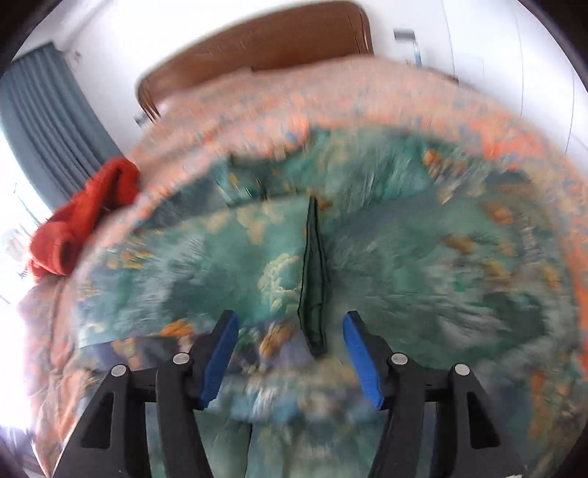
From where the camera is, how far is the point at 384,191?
0.188 m

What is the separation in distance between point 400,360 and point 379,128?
275mm

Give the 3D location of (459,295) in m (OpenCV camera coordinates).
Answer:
(0.098, 0.025, 0.103)

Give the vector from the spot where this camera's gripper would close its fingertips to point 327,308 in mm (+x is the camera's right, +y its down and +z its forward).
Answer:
(22, -2, 8)

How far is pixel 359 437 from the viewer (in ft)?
0.289

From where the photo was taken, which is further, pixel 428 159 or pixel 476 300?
pixel 428 159

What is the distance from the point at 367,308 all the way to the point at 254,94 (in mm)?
1007

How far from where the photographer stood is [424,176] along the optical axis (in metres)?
0.176

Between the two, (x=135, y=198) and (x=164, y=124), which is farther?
(x=164, y=124)

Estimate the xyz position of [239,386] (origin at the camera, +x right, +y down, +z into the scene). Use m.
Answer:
(-0.032, 0.084, 0.122)

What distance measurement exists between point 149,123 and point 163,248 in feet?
6.608

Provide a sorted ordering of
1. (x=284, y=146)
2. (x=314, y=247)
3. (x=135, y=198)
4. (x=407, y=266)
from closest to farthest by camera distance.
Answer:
(x=407, y=266)
(x=314, y=247)
(x=284, y=146)
(x=135, y=198)

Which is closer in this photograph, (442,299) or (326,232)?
(442,299)

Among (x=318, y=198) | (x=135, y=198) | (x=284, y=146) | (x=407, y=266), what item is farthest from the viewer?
(x=135, y=198)

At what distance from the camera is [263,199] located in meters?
0.226

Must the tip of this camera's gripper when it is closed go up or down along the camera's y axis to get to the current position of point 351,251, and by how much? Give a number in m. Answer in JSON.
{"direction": "up", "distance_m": 0.037}

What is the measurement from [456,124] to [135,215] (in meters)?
0.590

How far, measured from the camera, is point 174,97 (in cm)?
125.8

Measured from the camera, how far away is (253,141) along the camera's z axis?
357mm

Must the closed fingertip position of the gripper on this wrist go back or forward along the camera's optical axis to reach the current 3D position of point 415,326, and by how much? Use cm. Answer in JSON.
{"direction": "back", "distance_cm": 2.5}

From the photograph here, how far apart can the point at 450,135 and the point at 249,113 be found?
1.812 ft

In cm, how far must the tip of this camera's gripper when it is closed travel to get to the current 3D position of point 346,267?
5.1

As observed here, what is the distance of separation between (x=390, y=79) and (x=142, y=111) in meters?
1.964

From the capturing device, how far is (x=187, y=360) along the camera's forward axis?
0.232 feet

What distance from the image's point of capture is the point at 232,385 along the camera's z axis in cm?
12.4

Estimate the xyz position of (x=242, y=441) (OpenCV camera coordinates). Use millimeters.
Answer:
(-31, 124, 108)

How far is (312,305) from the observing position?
0.452 ft
